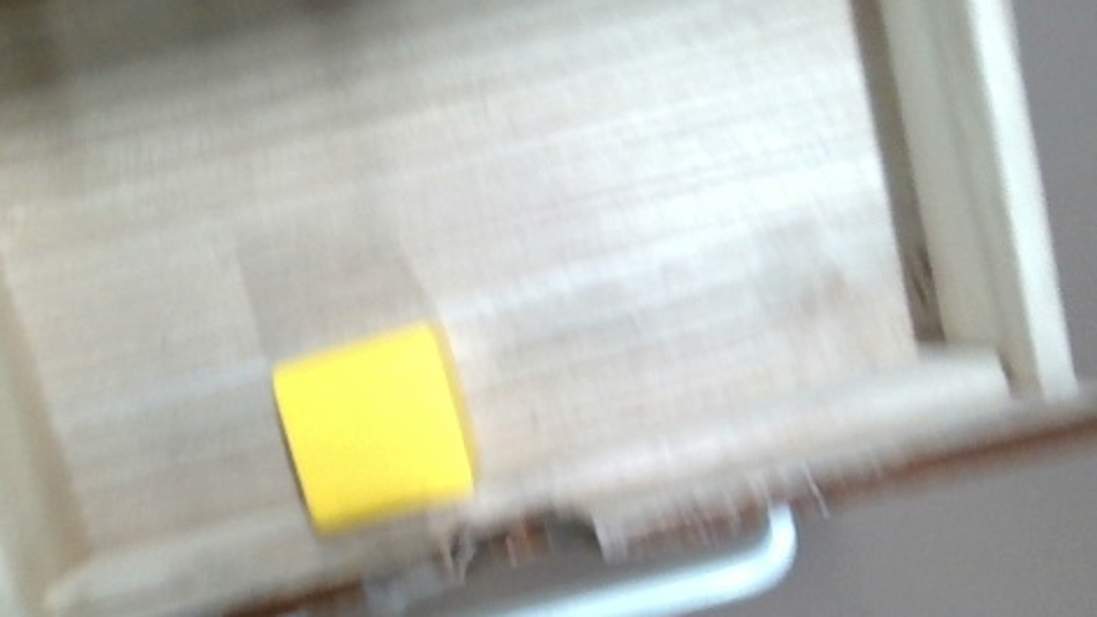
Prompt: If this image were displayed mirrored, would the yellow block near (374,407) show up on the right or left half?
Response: Right

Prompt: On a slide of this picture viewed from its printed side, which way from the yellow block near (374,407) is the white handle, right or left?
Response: Right

